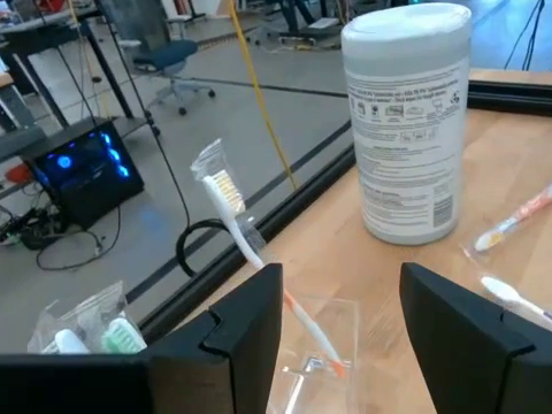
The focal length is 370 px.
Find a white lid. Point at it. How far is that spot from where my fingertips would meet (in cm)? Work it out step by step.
Where the fingertips would meet: at (340, 275), depth ≈ 11.0 cm
White lid: at (407, 22), depth ≈ 29.8 cm
Ahead = object depth - fingertip depth = 29.8 - 11.0 = 18.8 cm
Right of the fingertips ≈ 7.2 cm
Down from the fingertips ≈ -17.0 cm
Total distance = sqrt(ahead^2 + right^2 + down^2) = sqrt(18.8^2 + 7.2^2 + (-17.0)^2) = 26.3 cm
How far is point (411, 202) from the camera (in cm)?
36.3
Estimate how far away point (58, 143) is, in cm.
201.6
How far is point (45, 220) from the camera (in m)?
2.204
